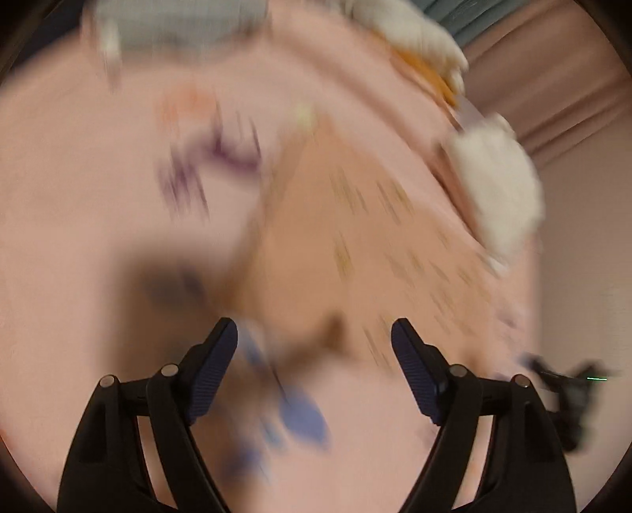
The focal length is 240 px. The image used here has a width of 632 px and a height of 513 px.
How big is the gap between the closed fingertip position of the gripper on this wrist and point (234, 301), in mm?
67

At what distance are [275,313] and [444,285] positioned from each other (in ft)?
0.816

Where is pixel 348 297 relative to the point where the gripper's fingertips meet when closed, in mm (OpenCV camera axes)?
(28, -2, 79)

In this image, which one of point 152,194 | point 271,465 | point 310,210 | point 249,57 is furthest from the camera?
point 249,57

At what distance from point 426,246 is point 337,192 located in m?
0.150

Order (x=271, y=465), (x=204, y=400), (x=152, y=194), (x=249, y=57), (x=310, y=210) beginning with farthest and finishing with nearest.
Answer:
(x=249, y=57)
(x=310, y=210)
(x=152, y=194)
(x=271, y=465)
(x=204, y=400)

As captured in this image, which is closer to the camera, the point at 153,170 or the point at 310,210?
the point at 153,170

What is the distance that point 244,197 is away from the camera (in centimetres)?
19.8

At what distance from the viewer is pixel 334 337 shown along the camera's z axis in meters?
0.189

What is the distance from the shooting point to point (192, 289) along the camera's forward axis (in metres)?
0.152

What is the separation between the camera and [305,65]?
0.294m

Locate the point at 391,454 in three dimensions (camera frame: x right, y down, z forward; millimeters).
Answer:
(74, 191, 174)

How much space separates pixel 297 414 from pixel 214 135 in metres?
0.256

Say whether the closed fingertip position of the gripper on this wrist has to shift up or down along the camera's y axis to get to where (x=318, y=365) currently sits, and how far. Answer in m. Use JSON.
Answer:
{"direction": "down", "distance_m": 0.046}

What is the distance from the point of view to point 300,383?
16.5 cm

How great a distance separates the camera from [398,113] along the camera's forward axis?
340mm

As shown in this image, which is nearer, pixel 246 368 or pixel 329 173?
pixel 246 368

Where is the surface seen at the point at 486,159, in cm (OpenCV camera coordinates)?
(30.8, -18.3, 33.5)

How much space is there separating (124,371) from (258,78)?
35.6 cm

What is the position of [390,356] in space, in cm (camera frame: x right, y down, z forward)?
(7.0, 9.1, 21.0)

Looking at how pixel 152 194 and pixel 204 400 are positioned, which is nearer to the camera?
pixel 204 400

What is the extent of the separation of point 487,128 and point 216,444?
1.987 ft

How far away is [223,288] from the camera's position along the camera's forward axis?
16.4cm

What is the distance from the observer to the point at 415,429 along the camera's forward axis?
7.77 inches

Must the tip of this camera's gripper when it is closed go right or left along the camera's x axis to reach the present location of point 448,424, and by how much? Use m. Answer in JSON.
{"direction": "right", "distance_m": 0.036}

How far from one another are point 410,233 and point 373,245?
0.254 ft

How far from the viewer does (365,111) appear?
1.113 feet
